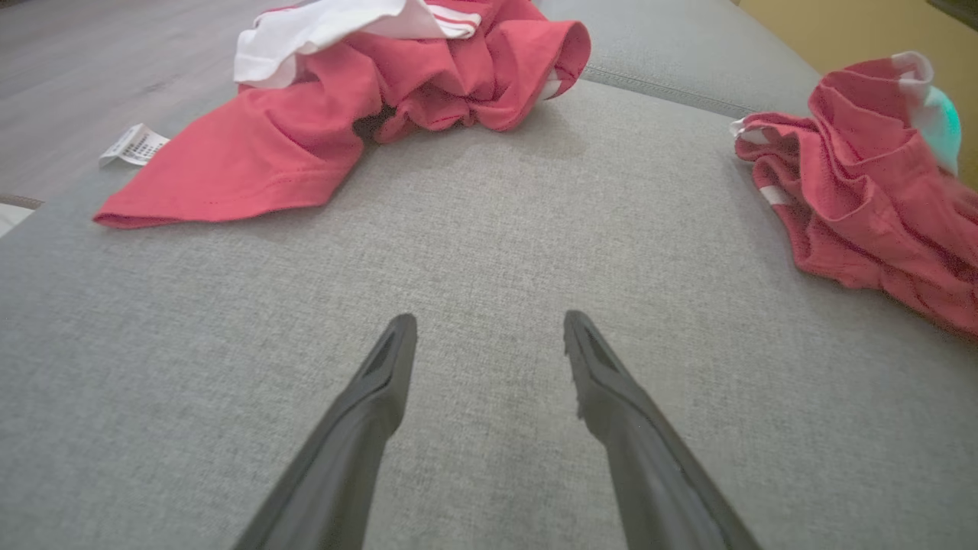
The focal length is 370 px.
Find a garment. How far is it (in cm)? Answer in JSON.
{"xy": [260, 159], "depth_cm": 17.0}
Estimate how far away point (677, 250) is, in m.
0.20
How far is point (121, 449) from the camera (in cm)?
11.8
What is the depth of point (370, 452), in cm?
7.2
